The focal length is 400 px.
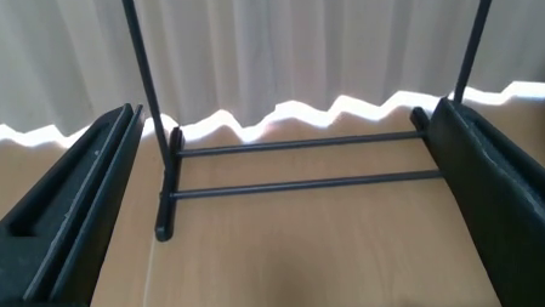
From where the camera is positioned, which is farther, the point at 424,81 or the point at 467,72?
the point at 424,81

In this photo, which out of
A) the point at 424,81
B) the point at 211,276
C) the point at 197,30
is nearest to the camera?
the point at 211,276

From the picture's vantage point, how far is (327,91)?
121.7 cm

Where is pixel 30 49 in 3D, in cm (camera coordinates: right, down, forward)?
(-65.0, -28.1, 101.7)

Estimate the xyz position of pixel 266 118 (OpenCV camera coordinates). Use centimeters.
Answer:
(-2.1, -11.3, 124.7)

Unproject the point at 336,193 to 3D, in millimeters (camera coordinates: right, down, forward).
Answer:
(165, 102, 1046)

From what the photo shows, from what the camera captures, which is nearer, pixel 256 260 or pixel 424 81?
pixel 256 260

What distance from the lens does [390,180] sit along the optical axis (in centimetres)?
106.3

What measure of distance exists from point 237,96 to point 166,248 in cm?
47.8

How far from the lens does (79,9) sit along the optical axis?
97.3 centimetres

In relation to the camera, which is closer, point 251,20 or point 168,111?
point 251,20

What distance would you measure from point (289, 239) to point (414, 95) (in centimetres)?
66.5

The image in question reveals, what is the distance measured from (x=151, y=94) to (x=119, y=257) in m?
0.393

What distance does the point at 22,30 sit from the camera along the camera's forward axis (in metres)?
0.981

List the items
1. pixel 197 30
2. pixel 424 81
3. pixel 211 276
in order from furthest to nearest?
pixel 424 81
pixel 197 30
pixel 211 276

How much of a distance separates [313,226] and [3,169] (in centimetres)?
94.4

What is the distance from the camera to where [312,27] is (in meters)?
1.078

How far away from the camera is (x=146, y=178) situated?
1108mm

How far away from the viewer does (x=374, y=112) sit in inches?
50.13

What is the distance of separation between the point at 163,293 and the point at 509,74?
1193 mm

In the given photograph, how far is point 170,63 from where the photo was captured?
43.23 inches

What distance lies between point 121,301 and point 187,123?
570mm

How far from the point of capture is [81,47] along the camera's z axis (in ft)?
3.454
